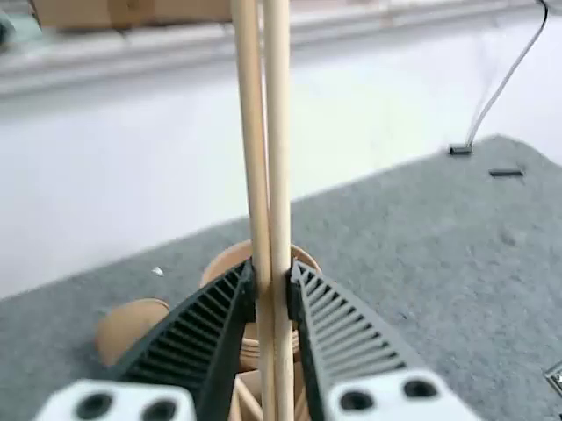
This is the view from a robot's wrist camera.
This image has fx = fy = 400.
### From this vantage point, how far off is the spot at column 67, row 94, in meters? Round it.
0.38 meters, roughly.

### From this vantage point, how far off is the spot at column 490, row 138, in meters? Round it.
0.72 meters, roughly.

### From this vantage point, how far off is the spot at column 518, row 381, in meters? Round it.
0.36 meters, roughly.

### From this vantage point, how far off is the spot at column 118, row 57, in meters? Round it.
0.36 meters, roughly.

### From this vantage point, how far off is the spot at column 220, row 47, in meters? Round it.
0.40 meters, roughly.

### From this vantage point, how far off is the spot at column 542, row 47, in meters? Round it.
0.66 meters, roughly.

